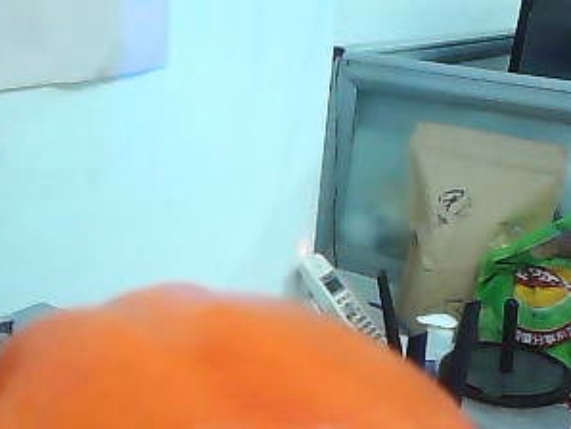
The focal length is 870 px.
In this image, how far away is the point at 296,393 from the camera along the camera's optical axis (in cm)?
7.5

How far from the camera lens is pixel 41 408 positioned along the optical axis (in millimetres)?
71

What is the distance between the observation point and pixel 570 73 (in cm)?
168.2

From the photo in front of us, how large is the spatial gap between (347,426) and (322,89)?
0.987 metres

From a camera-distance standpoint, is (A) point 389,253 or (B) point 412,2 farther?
(B) point 412,2

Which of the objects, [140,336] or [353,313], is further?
[353,313]

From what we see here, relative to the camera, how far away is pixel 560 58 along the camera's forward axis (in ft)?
5.266

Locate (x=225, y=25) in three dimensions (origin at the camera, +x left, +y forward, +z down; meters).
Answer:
(0.059, 0.860, -0.185)

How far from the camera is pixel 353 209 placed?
127.8 centimetres

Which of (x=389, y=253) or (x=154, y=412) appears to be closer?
(x=154, y=412)

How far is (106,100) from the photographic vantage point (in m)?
0.748

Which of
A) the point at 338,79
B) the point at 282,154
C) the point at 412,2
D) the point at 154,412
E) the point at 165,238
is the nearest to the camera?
the point at 154,412

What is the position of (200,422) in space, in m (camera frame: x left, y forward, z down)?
(0.007, 0.069, 0.017)

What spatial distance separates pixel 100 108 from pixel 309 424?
0.698 meters

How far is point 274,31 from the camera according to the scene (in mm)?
933

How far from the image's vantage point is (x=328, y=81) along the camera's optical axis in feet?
3.447

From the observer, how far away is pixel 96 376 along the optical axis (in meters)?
0.074

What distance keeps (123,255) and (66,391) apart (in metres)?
0.748

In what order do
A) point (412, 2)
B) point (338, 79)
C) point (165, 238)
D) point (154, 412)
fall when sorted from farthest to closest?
point (412, 2) > point (338, 79) > point (165, 238) > point (154, 412)

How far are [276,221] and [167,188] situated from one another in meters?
0.215

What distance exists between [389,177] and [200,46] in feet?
1.548

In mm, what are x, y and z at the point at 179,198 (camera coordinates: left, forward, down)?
(105, 860, -16)

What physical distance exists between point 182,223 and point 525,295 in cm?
38.2
